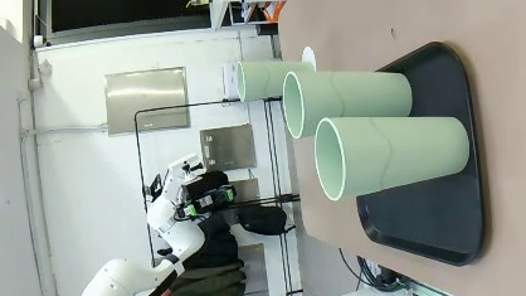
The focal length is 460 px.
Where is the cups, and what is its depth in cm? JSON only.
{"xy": [390, 156], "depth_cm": 44.3}
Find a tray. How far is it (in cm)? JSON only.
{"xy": [434, 217], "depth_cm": 56.6}
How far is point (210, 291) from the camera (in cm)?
402.4
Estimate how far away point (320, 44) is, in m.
0.88
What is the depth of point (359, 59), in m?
0.72
